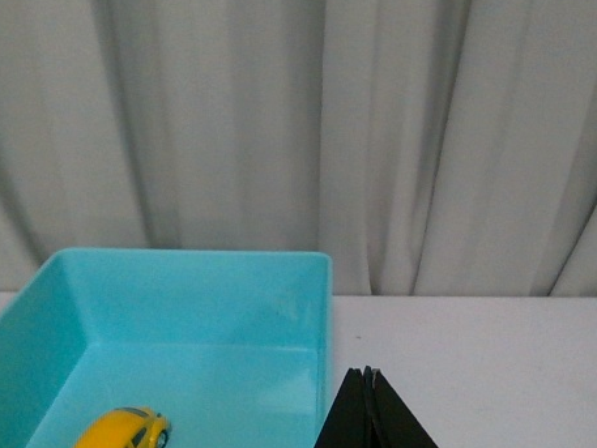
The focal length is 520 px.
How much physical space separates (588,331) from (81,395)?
0.487 m

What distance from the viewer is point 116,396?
43.1 centimetres

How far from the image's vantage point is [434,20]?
429 millimetres

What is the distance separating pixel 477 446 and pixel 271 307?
0.205 meters

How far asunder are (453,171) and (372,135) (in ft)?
0.274

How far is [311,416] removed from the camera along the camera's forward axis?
41.4 centimetres

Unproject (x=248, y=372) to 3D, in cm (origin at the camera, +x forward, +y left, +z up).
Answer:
(45.6, 4.4, -13.3)

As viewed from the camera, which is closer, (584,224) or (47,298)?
(47,298)

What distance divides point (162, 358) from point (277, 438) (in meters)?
0.142

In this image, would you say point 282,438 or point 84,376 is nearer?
point 282,438

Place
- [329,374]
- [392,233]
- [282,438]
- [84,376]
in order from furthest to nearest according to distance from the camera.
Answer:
[392,233]
[84,376]
[282,438]
[329,374]

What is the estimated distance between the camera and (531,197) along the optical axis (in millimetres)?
496

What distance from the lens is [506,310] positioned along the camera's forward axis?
0.547 meters

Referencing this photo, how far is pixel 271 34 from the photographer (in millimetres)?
437

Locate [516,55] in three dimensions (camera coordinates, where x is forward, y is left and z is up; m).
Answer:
(0.432, -0.179, 0.137)

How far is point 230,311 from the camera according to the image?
0.469 meters

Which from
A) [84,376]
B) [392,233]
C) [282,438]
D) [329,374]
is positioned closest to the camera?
[329,374]

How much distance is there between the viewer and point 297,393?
0.434 m

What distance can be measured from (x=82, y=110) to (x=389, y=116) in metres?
0.265

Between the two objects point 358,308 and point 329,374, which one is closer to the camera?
point 329,374

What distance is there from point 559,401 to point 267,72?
376 mm

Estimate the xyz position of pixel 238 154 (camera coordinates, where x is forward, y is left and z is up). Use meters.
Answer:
(0.480, 0.054, 0.062)

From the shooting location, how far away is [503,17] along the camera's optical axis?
0.418 meters
